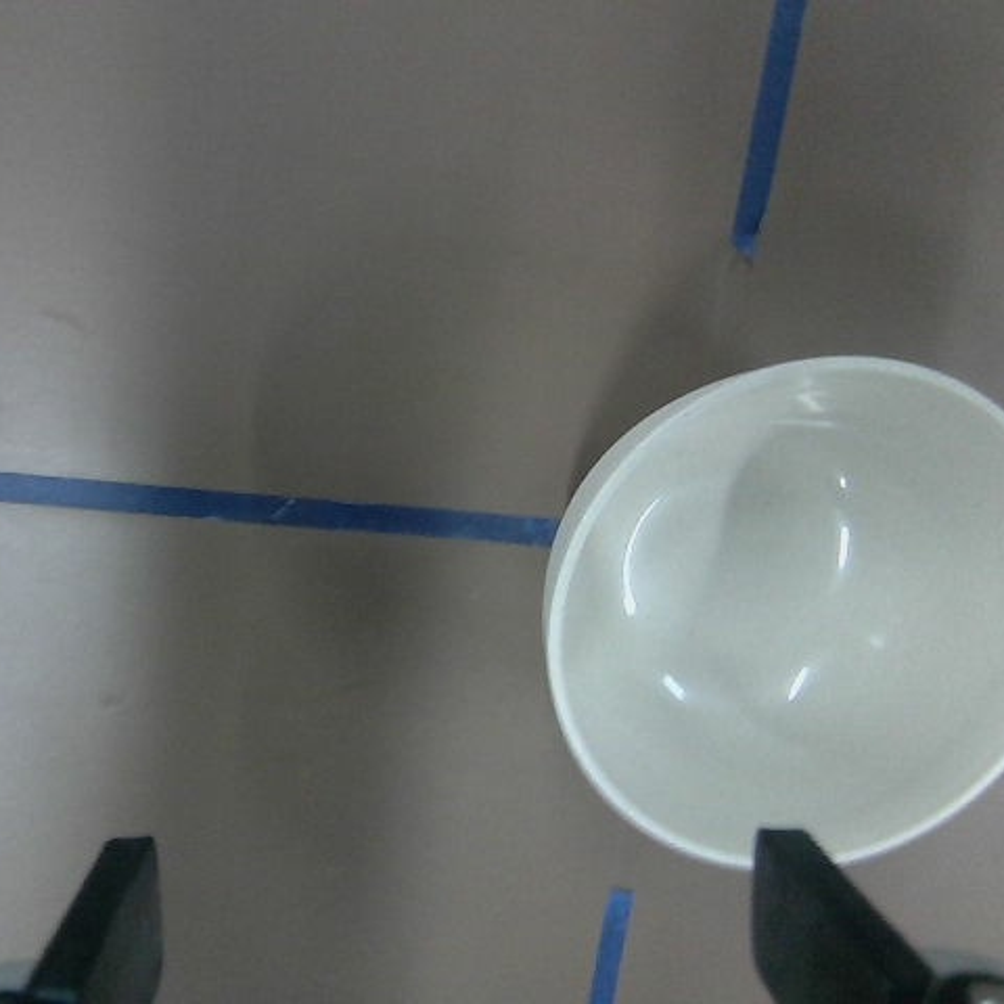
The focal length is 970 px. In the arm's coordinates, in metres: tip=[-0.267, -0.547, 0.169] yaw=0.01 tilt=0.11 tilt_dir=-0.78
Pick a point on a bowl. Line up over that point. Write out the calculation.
Bowl: at (793, 574)
Where the gripper would land: (373, 582)
Offset right in the image ≈ 0.144 m
Offset up in the image ≈ -0.003 m
Image right, in the arm's axes = (cos(yaw), sin(yaw)) = (cos(0.01), sin(0.01)) = (1.000, 0.010)
Image up, in the arm's axes = (-sin(yaw), cos(yaw)) = (-0.010, 1.000)
Move = offset right · image right + offset up · image up = 0.144 · (1.000, 0.010) + (-0.003) · (-0.010, 1.000) = (0.144, -0.002) m
New position = tip + move = (-0.267, -0.547) + (0.144, -0.002) = (-0.123, -0.549) m
Distance to move = √(0.144² + (-0.002)²) = 0.144 m
Lined up before moving (within 0.02 m)? 0.144 ≥ 0.02, so no
